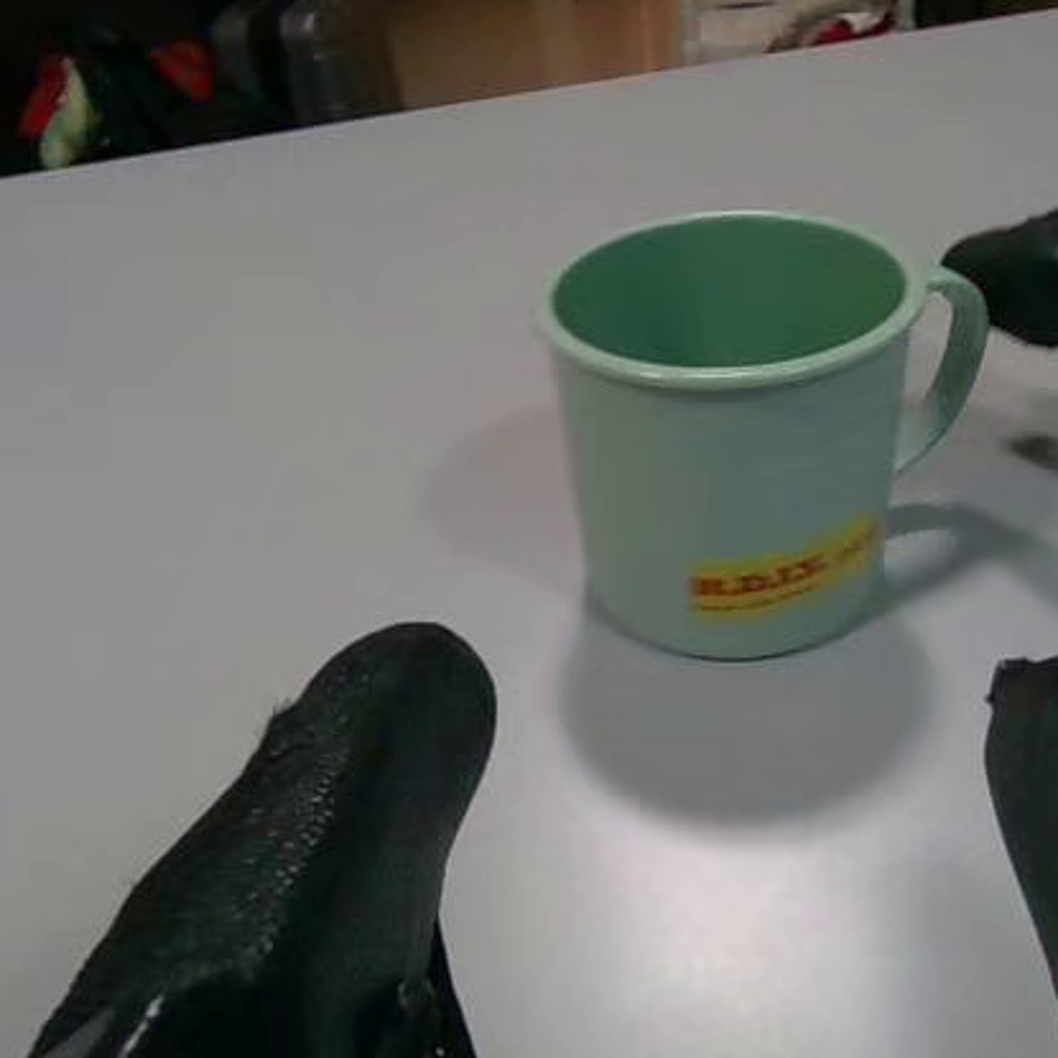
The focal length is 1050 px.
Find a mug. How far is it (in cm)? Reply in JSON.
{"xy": [730, 442], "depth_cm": 22.8}
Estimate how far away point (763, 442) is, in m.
0.23
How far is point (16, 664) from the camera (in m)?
0.30
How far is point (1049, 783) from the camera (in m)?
0.09
